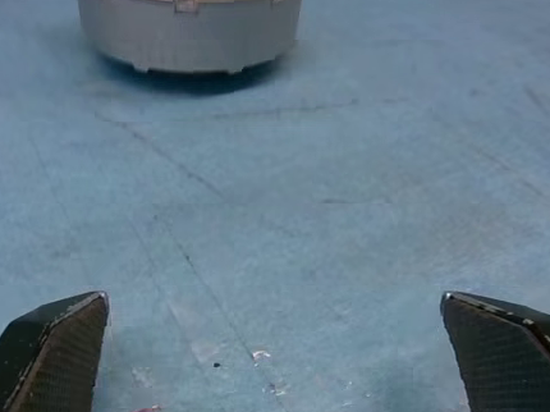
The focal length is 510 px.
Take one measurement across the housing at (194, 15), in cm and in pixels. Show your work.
Actual size ≈ 8.4 cm
Edge pixels: (79, 15), (298, 15)
Size in the image = 298 - 79 = 219 px
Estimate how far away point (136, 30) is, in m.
0.178
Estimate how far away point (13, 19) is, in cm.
22.9
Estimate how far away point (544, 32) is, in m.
0.266
